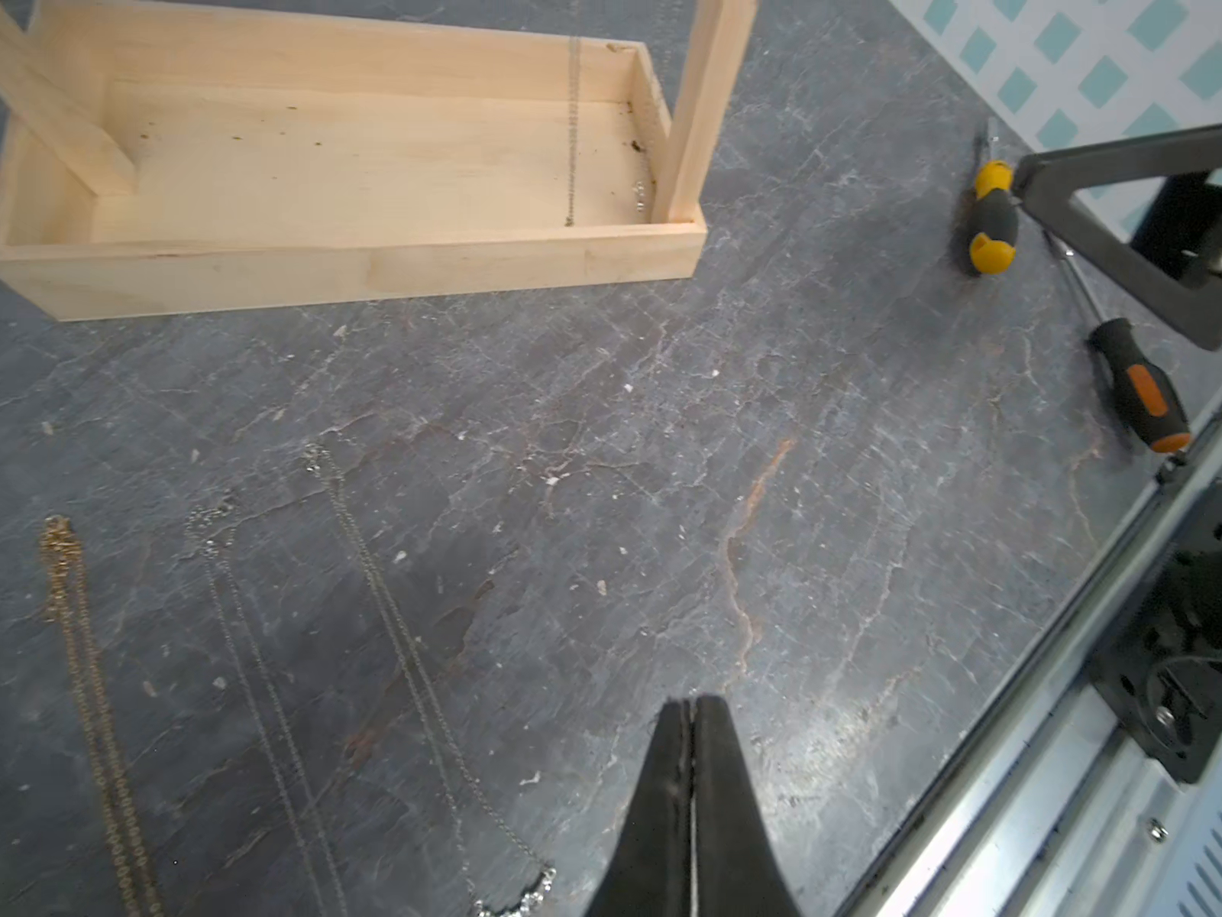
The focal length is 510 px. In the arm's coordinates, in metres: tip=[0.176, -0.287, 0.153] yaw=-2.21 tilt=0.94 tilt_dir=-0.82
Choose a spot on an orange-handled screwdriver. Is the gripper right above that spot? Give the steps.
Orange-handled screwdriver: at (1142, 389)
Where the gripper would land: (604, 720)
Gap right in the picture ≈ 0.354 m
Gap up in the picture ≈ 0.187 m
Picture right, in the arm's axes = (cos(yaw), sin(yaw)) = (cos(-2.21), sin(-2.21)) = (-0.597, -0.803)
Picture up, in the arm's axes = (-sin(yaw), cos(yaw)) = (0.803, -0.597)
Move = gap right · picture right + gap up · picture up = 0.354 · (-0.597, -0.803) + 0.187 · (0.803, -0.597) = (-0.061, -0.396) m
Target = tip + move = (0.176, -0.287) + (-0.061, -0.396) = (0.115, -0.683) m
Distance to move = √((-0.061)² + (-0.396)²) = 0.401 m
Lined up (within 0.02 m)? 0.401 ≥ 0.02, so no
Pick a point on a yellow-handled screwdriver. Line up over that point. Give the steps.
Yellow-handled screwdriver: at (990, 223)
Where the gripper would land: (604, 720)
Gap right in the picture ≈ 0.261 m
Gap up in the picture ≈ 0.304 m
Picture right, in the arm's axes = (cos(yaw), sin(yaw)) = (cos(-2.21), sin(-2.21)) = (-0.597, -0.803)
Picture up, in the arm's axes = (-sin(yaw), cos(yaw)) = (0.803, -0.597)
Move = gap right · picture right + gap up · picture up = 0.261 · (-0.597, -0.803) + 0.304 · (0.803, -0.597) = (0.088, -0.391) m
Target = tip + move = (0.176, -0.287) + (0.088, -0.391) = (0.264, -0.678) m
Distance to move = √(0.088² + (-0.391)²) = 0.401 m
Lined up already (within 0.02 m)? 0.401 ≥ 0.02, so no
